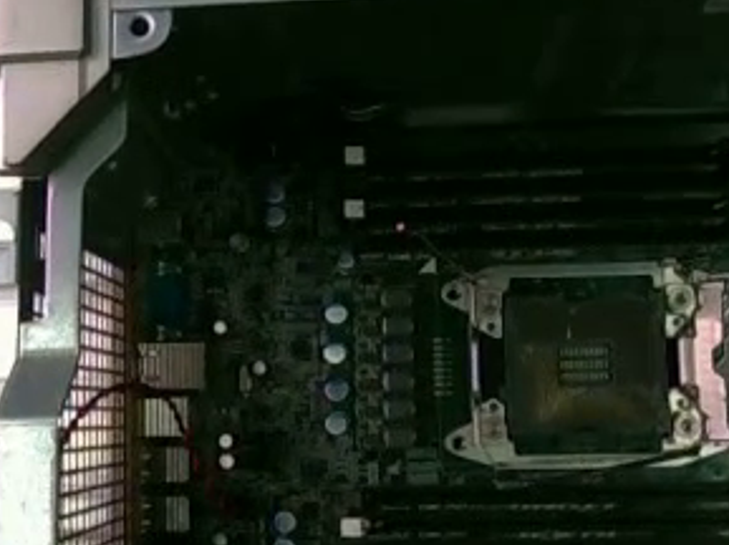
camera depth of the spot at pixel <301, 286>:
37.9 cm
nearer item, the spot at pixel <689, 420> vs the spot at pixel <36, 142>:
the spot at pixel <36, 142>
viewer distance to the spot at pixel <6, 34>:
24.2 cm
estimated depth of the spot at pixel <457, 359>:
37.3 cm
